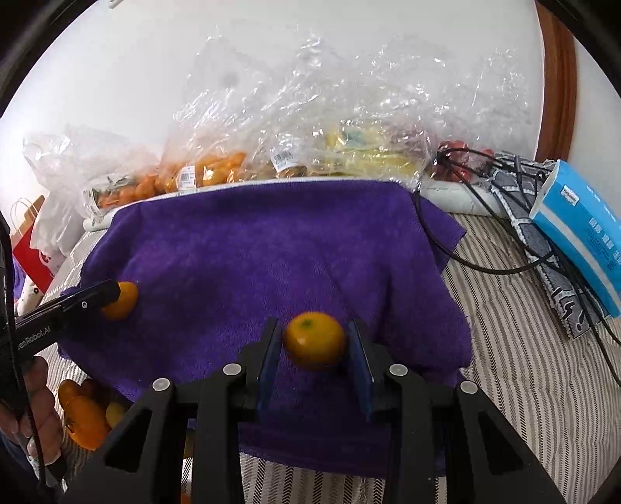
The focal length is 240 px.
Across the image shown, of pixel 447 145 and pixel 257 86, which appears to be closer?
pixel 447 145

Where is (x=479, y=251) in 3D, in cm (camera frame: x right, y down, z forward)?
(15.0, -1.2, 18.2)

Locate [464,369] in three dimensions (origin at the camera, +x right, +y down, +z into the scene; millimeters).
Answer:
(92, 65, 117)

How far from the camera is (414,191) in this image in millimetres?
190

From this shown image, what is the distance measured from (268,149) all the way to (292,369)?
0.804 ft

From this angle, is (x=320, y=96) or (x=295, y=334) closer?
(x=295, y=334)

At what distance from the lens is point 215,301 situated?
0.170 meters

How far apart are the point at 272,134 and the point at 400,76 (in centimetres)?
17.3

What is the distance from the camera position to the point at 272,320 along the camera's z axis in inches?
4.42

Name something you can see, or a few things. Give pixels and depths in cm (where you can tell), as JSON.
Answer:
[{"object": "red paper bag", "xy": [31, 252]}, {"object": "blue tissue pack", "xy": [582, 233]}, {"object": "rounder orange fruit", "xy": [314, 341], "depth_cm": 10.6}]

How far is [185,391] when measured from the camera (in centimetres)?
6.6

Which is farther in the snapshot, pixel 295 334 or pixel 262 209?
pixel 262 209

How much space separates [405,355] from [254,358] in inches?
3.08

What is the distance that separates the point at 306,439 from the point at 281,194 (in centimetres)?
20.1

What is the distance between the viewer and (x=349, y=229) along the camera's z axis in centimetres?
20.6

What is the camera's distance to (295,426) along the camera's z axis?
104mm

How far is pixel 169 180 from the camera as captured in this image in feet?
1.073

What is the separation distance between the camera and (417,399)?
0.199 ft
